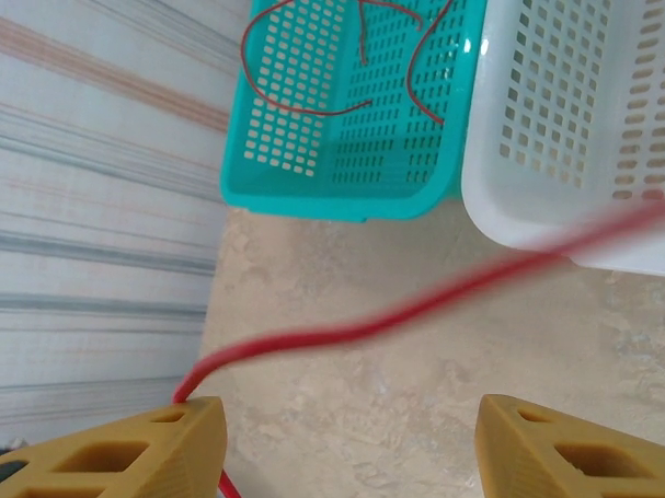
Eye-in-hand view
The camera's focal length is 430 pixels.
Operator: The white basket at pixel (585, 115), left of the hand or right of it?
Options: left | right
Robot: right
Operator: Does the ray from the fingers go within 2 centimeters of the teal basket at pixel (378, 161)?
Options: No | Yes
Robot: No
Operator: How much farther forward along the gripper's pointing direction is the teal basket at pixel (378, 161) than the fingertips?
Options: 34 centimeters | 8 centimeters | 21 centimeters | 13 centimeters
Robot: 34 centimeters
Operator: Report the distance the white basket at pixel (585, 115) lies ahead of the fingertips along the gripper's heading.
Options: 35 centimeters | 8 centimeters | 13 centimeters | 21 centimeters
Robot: 21 centimeters
